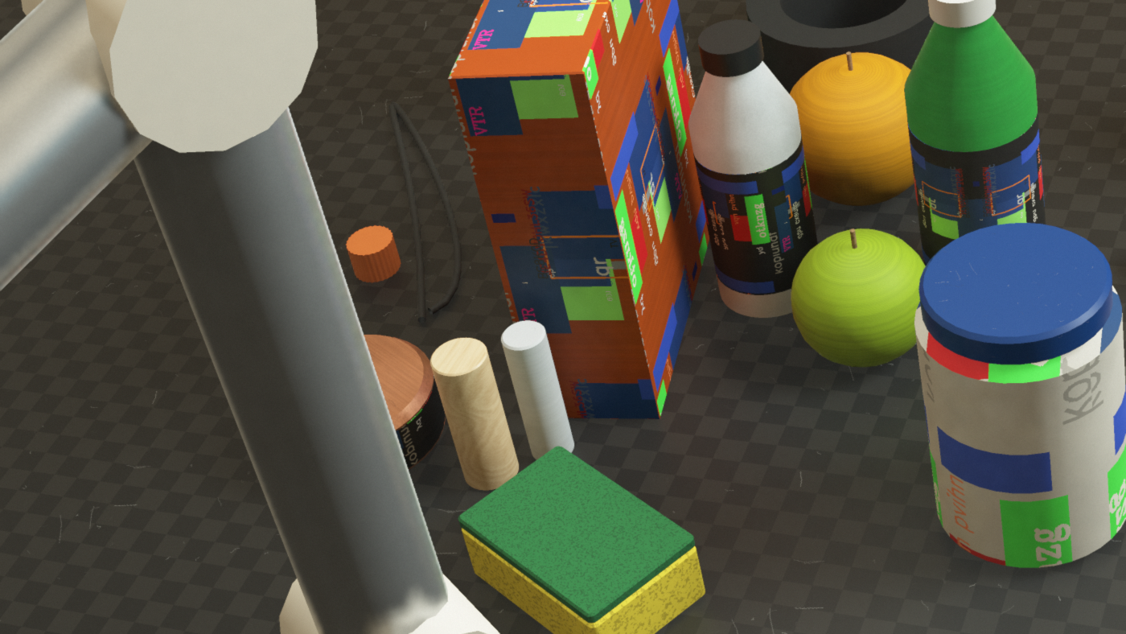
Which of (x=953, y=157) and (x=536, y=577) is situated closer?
(x=536, y=577)

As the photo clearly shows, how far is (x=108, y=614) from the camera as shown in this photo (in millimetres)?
1063

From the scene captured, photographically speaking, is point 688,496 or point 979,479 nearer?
point 979,479

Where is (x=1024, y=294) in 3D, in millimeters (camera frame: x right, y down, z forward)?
(188, -9, 910)

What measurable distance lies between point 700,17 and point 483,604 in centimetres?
48.9

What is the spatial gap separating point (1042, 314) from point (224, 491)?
43.1cm

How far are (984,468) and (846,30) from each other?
378 millimetres

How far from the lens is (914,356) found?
1095 millimetres

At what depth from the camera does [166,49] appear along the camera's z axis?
0.609 metres

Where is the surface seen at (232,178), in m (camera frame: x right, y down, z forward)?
(-0.097, -0.041, 0.652)

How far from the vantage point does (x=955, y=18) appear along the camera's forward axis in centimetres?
101.0

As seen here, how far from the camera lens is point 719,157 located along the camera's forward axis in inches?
42.55

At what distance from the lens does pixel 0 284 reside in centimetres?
60.6

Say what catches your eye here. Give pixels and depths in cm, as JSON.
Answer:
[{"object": "cylinder", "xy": [474, 413], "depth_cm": 104.7}, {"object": "jar", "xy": [1024, 393], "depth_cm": 90.2}]

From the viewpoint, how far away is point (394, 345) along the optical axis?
112.3 cm

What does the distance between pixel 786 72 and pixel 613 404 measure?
265mm

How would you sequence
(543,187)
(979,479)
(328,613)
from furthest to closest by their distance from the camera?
(543,187)
(979,479)
(328,613)

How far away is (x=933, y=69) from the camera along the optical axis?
1030 mm
